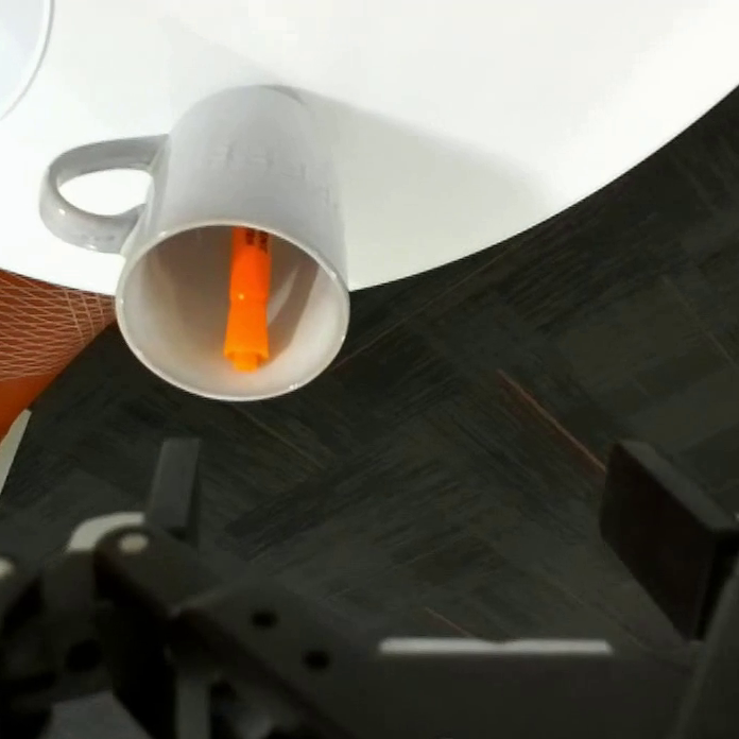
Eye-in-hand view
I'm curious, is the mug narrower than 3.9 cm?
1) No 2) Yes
1)
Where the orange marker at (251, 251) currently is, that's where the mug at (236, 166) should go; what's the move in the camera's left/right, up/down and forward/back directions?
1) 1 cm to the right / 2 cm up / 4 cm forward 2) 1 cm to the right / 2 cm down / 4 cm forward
2)
